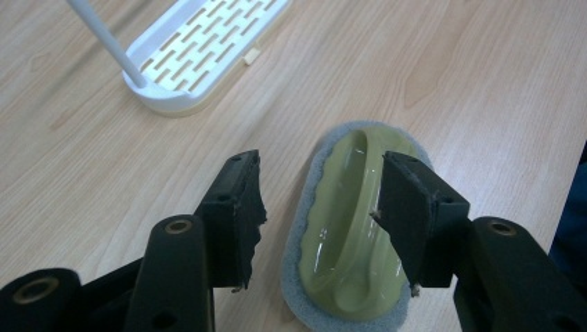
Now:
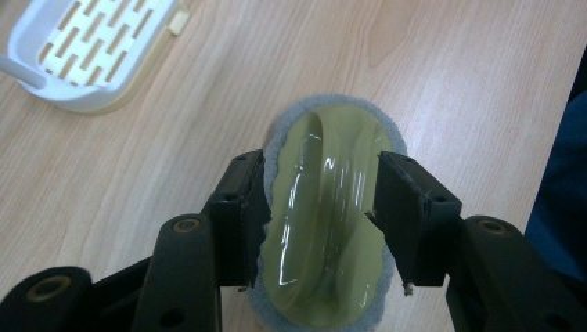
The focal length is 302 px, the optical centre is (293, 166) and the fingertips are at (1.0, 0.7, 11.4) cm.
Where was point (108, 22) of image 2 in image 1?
[198, 49]
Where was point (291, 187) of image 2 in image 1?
[334, 191]
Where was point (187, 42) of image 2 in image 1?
[256, 71]
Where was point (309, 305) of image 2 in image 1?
[339, 291]
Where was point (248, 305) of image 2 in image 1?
[282, 291]
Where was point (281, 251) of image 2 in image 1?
[318, 244]
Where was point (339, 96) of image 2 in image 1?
[379, 123]
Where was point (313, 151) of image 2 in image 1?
[356, 162]
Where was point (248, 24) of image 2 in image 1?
[306, 63]
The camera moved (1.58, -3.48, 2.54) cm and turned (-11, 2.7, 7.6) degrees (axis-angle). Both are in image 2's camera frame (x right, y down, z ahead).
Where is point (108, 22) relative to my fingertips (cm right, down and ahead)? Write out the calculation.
In image 1: (198, 49)
Lens distortion: small
Without the rotation = (198, 49) rotated by (11, -2.7, -7.6) degrees = (151, -10)
Disparity in x = 151 − 108 = 43 px
Pixels from centre = 151 − 293 = -142 px
Depth = (focal length × move right − pixels from centre × move ahead) ÷ disparity = (302 × 1.58 − (-142) × 2.54) ÷ 43 = (477.16 − (-360.68)) ÷ 43 = 837.84 ÷ 43 = 19.5 cm
Right of the camera ≈ -12.1 cm
Down from the camera ≈ -9.4 cm
From the fingertips = (right, down, depth) − fingertips = (-12.1, -9.4, 19.5) − (1.0, 0.7, 11.4) = (-13.1, -10.1, 8.1) cm
Between the fingers? no
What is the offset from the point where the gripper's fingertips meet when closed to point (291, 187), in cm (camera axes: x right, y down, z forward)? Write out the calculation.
In image 1: (334, 191)
Lens distortion: small
Without the rotation = (334, 191) rotated by (11, -2.7, -7.6) degrees = (319, 128)
Disparity in y = 128 − 187 = -59 px
Pixels from centre = 128 − 166 = -38 px
Depth = (focal length × move down − pixels from centre × move ahead) ÷ disparity = (302 × (-3.48) − (-38) × 2.54) ÷ (-59) = (-1050.96 − (-96.52)) ÷ (-59) = -954.44 ÷ (-59) = 16.2 cm
Right of the camera = (x − centre x) × depth ÷ focal length = (291 − 293) × 16.2 ÷ 302 = -0.1 cm
Down from the camera = (y − centre y) × depth ÷ focal length = (187 − 166) × 16.2 ÷ 302 = 1.1 cm
From the fingertips = (right, down, depth) − fingertips = (-0.1, 1.1, 16.2) − (1.0, 0.7, 11.4) = (-1.1, 0.4, 4.8) cm
Between the fingers? no
